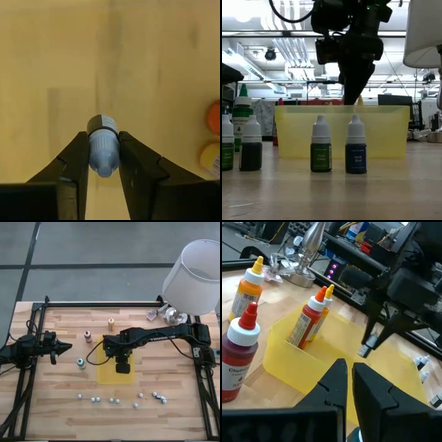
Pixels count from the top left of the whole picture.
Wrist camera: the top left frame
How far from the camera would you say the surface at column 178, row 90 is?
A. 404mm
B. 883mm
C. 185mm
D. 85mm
C. 185mm
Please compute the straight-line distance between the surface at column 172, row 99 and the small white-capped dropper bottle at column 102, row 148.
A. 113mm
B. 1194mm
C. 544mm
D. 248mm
A. 113mm
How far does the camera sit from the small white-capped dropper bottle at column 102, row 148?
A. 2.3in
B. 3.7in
B. 3.7in
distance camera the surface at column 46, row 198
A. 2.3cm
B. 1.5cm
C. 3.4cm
C. 3.4cm
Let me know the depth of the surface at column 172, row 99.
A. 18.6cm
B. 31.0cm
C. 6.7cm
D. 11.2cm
A. 18.6cm
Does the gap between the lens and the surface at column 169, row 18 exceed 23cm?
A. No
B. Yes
A. No
